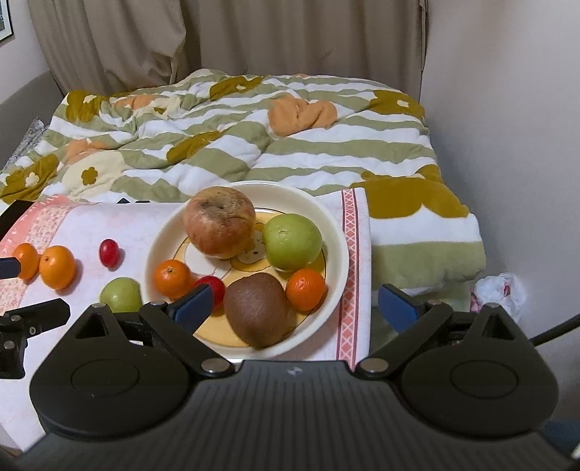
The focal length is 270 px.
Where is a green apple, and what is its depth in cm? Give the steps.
Position in the image: (293, 239)
Opposite edges: (287, 213), (298, 269)
Apparent span = √((298 - 287)² + (269 - 213)²) = 57 px
Real span ≈ 5.1 cm
Depth = focal length × real span / apparent span = 270 × 5.1 / 57 = 24.2 cm
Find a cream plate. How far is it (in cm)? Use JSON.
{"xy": [270, 198], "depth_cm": 30.9}
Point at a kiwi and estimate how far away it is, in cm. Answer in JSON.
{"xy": [260, 316], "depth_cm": 19.6}
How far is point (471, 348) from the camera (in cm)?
5.5
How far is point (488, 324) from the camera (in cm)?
6.9
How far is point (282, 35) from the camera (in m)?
1.073
